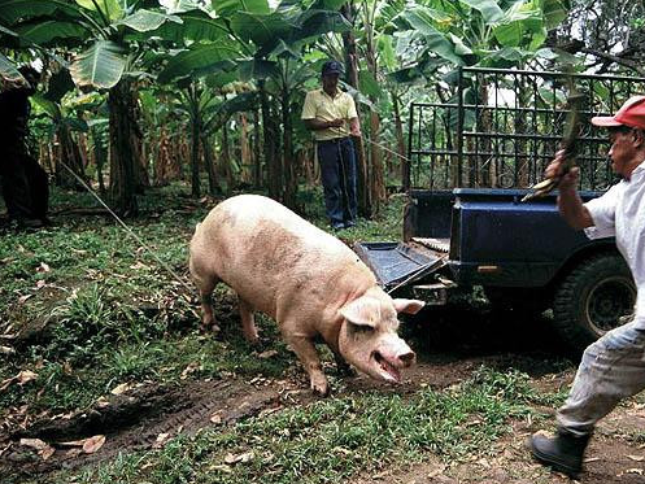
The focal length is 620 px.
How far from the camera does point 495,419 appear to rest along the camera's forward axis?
378 cm

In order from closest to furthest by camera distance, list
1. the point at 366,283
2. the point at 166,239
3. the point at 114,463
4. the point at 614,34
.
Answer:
1. the point at 114,463
2. the point at 366,283
3. the point at 166,239
4. the point at 614,34

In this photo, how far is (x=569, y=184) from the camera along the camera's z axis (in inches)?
118

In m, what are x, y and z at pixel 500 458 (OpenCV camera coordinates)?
(0.97, 1.18, 3.34)

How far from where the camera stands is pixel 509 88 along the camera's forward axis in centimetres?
1048

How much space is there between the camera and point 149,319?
5.50m

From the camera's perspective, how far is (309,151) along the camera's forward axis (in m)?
14.5

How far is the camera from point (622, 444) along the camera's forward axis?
11.6 feet

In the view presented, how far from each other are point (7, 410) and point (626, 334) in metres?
4.01

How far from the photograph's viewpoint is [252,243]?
4.97 metres

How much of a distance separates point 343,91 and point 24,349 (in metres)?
5.69

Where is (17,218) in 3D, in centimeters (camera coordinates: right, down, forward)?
(-398, -30, 830)

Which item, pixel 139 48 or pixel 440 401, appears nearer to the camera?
pixel 440 401

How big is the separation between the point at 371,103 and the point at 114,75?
4110 millimetres

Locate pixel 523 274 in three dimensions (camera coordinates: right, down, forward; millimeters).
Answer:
(1522, 245, 4651)

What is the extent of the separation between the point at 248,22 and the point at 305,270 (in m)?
4.53

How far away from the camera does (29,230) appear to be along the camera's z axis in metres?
8.11

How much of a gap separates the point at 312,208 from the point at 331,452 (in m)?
7.36

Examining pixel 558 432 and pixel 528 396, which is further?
pixel 528 396

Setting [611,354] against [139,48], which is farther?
[139,48]

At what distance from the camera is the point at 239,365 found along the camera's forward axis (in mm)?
5000

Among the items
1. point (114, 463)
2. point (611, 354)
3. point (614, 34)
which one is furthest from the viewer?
point (614, 34)

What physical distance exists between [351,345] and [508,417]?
3.74ft
